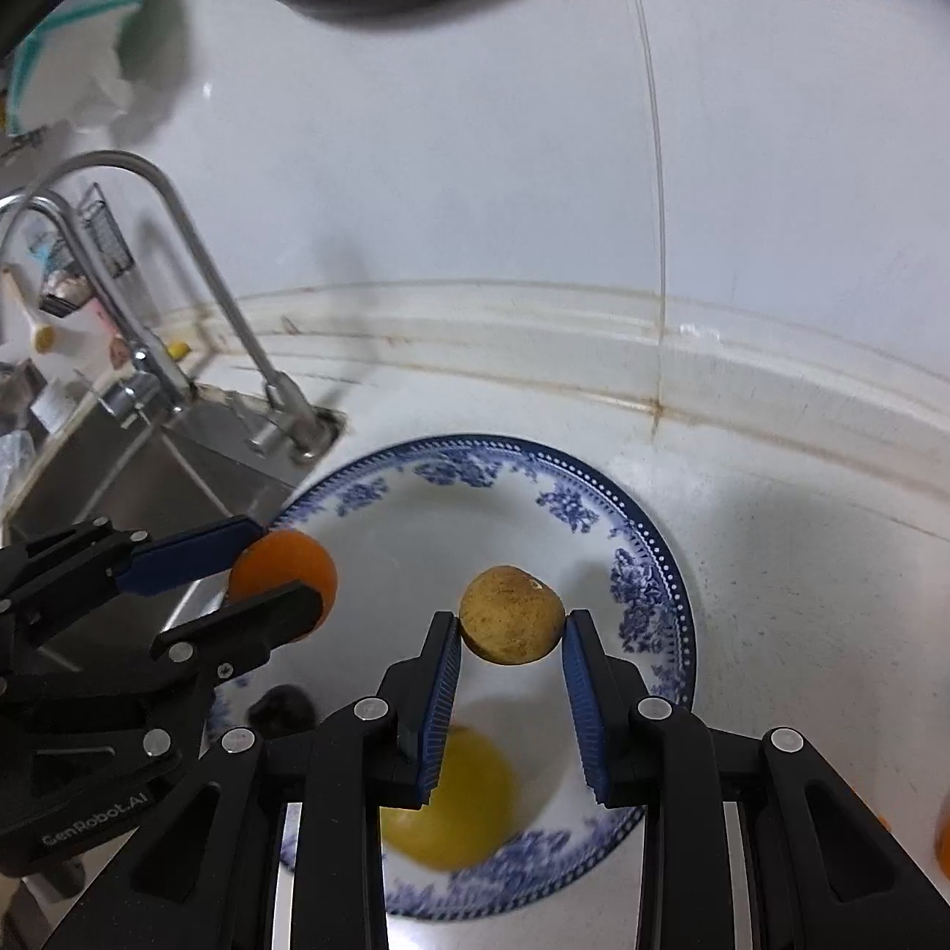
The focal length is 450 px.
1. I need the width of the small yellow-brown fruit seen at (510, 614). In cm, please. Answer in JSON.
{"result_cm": 2.8}
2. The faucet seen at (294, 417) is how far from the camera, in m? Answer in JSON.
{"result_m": 0.272}
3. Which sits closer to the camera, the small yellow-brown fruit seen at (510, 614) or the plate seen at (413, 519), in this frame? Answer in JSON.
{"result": "small yellow-brown fruit"}
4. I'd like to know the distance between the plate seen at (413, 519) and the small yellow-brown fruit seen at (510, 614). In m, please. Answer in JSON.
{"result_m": 0.115}
